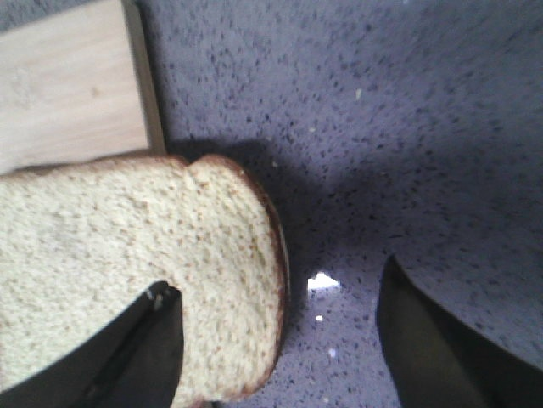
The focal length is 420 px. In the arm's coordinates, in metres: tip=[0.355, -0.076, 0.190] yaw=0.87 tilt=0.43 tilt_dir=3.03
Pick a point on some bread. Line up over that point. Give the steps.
Bread: pixel (98, 229)
Spot straight below the gripper: (321, 259)
Gap right in the picture ≈ -0.099 m
Gap up in the picture ≈ 0.017 m
Picture right, in the arm's axes = (cos(yaw), sin(yaw)) = (cos(0.87), sin(0.87)) = (0.645, 0.764)
Picture up, in the arm's axes = (-sin(yaw), cos(yaw)) = (-0.764, 0.645)
Move = gap right × picture right + gap up × picture up = -0.099 × (0.645, 0.764) + 0.017 × (-0.764, 0.645) = (-0.077, -0.065) m
New position = tip + move = (0.355, -0.076) + (-0.077, -0.065) = (0.278, -0.141) m
Distance to move = √((-0.077)² + (-0.065)²) = 0.101 m
Lined up to begin with (within 0.02 m)? 0.101 ≥ 0.02, so no
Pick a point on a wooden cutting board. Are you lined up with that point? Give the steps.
Wooden cutting board: pixel (78, 99)
Spot straight below the gripper: (321, 259)
Gap right in the picture ≈ -0.115 m
Gap up in the picture ≈ 0.079 m
Picture right, in the arm's axes = (cos(yaw), sin(yaw)) = (cos(0.87), sin(0.87)) = (0.645, 0.764)
Picture up, in the arm's axes = (-sin(yaw), cos(yaw)) = (-0.764, 0.645)
Move = gap right × picture right + gap up × picture up = -0.115 × (0.645, 0.764) + 0.079 × (-0.764, 0.645) = (-0.135, -0.037) m
New position = tip + move = (0.355, -0.076) + (-0.135, -0.037) = (0.220, -0.113) m
Distance to move = √((-0.135)² + (-0.037)²) = 0.140 m
Lined up (within 0.02 m)? 0.140 ≥ 0.02, so no
